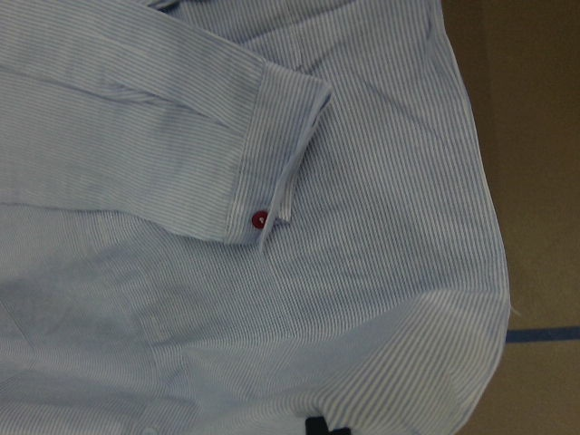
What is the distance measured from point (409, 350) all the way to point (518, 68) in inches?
6.31

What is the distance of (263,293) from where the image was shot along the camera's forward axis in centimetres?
29.7

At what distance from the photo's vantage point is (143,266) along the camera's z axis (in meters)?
0.313

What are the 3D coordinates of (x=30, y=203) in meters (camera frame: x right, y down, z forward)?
(-0.197, -0.010, 0.316)

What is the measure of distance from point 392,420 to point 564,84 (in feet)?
0.631

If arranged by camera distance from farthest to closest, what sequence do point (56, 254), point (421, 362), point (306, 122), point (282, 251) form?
point (56, 254) → point (282, 251) → point (306, 122) → point (421, 362)

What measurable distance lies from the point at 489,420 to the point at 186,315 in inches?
9.27

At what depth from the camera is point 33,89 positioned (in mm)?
285

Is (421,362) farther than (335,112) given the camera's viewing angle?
No

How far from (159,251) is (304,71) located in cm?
16.4

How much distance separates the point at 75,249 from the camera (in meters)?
0.320

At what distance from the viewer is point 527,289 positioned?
0.264 metres

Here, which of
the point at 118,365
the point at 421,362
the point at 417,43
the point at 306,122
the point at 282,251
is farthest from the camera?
the point at 118,365

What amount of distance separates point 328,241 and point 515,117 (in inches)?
5.08

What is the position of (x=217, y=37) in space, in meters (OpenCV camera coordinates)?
(-0.044, -0.105, 0.247)

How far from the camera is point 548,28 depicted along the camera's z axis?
215mm

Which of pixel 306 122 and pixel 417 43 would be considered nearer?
pixel 417 43

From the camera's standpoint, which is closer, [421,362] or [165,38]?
[421,362]

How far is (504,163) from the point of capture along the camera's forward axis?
243 mm

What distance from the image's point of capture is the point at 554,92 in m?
0.225

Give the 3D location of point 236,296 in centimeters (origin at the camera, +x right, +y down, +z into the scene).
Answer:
(-3.9, 5.9, 30.5)

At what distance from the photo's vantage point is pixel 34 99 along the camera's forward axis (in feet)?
0.943

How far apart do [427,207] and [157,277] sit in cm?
19.9
